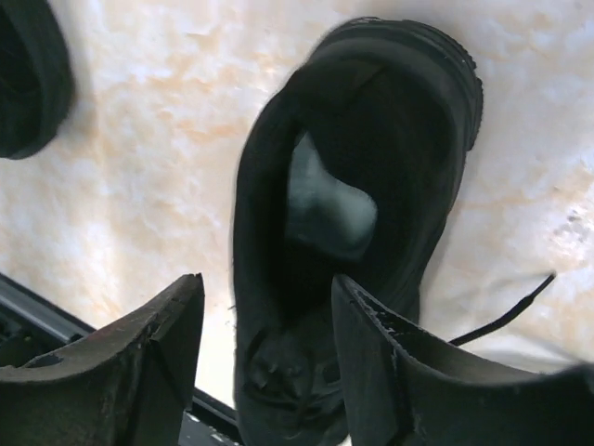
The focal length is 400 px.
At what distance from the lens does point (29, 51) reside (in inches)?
10.58

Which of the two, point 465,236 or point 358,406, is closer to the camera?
point 358,406

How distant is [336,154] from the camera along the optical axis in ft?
0.491

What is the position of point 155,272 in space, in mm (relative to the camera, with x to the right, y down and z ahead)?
(-124, 43, 344)

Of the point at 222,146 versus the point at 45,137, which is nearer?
the point at 222,146

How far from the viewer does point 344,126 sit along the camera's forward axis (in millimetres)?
146

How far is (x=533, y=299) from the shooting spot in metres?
0.222

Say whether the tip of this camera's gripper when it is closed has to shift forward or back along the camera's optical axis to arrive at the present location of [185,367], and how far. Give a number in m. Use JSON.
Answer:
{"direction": "back", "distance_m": 0.029}

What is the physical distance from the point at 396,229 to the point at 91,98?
0.263 metres

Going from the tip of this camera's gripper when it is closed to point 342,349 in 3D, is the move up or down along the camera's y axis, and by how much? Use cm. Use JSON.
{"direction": "down", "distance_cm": 1.8}

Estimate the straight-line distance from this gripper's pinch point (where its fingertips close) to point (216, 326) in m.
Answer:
0.206

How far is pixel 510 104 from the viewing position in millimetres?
194

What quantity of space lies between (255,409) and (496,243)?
0.537 feet

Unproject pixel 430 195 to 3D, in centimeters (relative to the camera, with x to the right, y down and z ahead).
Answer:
(5.2, -1.1, 16.0)

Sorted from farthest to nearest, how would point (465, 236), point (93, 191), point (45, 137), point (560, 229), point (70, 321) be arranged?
point (70, 321)
point (93, 191)
point (45, 137)
point (465, 236)
point (560, 229)

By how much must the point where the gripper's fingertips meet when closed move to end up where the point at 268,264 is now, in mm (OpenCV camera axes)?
(-1, -3, 31)

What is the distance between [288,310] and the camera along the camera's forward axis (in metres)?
0.184

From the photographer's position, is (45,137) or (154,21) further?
(45,137)

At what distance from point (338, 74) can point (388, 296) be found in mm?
92

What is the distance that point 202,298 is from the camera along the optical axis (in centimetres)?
15.0

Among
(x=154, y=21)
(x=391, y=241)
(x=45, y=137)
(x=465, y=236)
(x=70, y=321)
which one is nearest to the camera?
(x=391, y=241)

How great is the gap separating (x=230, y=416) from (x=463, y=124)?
12.99 inches

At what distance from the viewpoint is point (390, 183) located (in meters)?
0.150

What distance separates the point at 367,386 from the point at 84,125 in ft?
1.024

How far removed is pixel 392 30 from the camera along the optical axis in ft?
0.575

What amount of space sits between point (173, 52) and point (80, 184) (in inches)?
6.29

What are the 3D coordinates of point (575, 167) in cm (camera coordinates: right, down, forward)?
(13.0, -2.6, 19.3)
